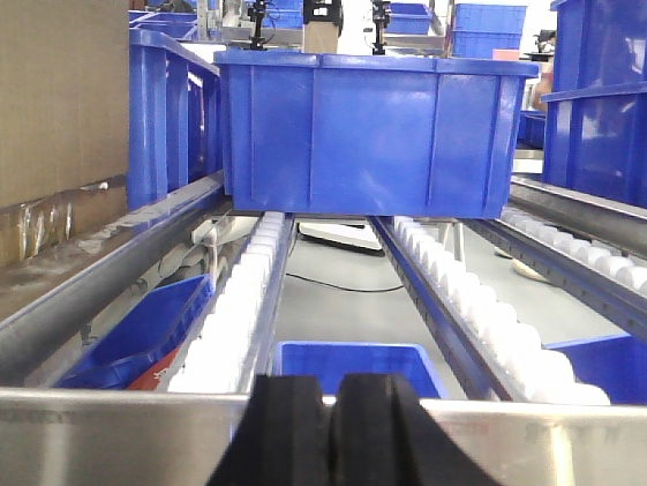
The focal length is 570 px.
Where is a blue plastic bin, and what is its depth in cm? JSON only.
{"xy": [367, 135], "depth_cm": 64.2}
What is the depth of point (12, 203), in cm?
37.0
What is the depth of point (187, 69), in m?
0.676
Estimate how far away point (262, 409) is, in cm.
9.9
